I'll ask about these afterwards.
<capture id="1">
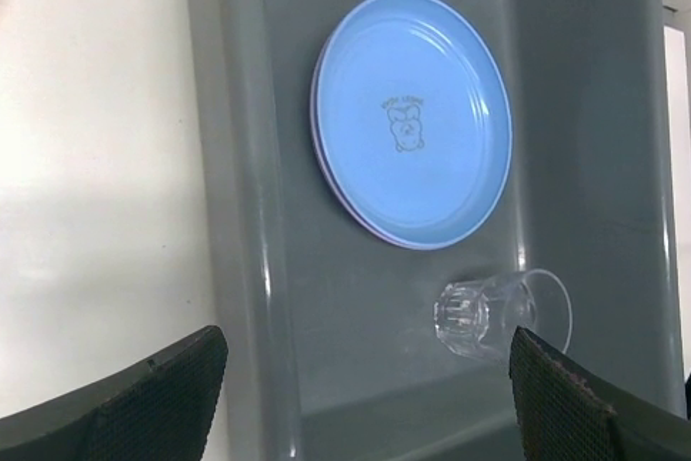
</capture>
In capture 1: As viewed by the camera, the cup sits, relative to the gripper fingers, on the right.
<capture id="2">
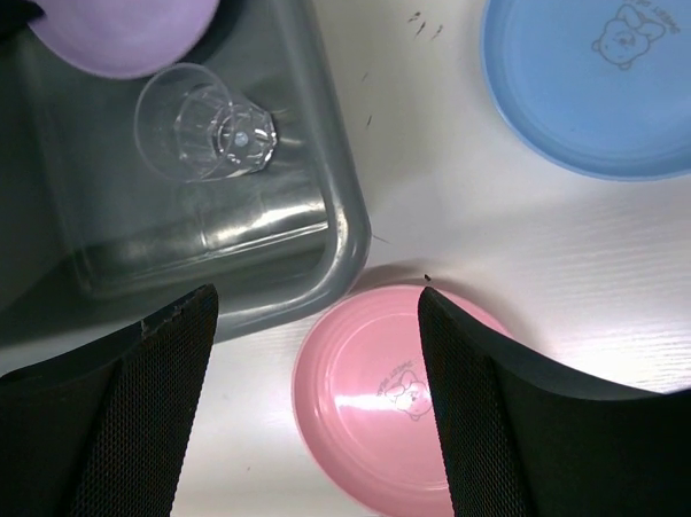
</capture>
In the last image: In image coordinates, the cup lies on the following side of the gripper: left.
